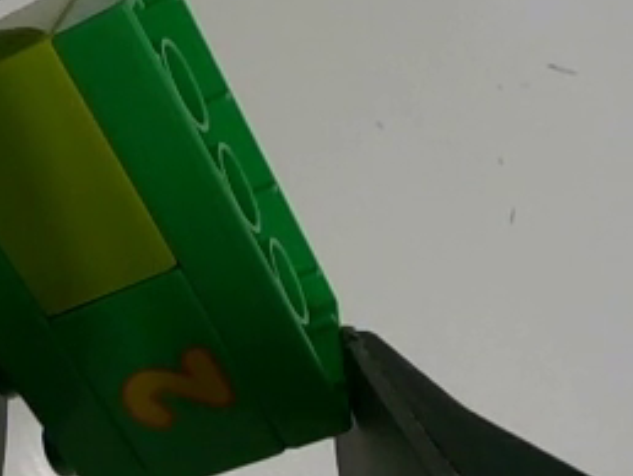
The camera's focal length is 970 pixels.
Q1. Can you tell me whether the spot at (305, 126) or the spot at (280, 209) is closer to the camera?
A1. The spot at (280, 209).

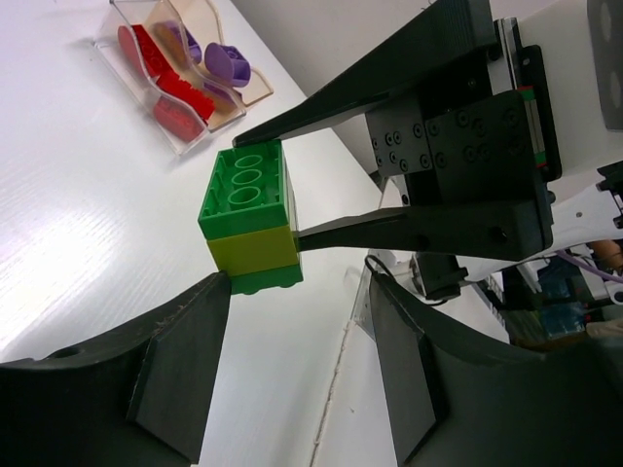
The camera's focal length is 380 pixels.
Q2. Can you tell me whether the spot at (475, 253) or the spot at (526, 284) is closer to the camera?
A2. The spot at (475, 253).

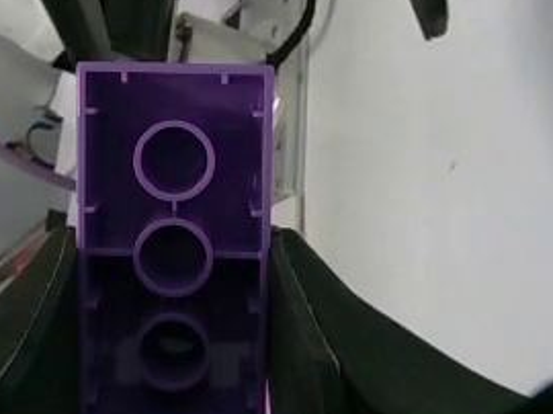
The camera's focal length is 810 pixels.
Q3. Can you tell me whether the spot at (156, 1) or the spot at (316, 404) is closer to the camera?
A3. The spot at (316, 404).

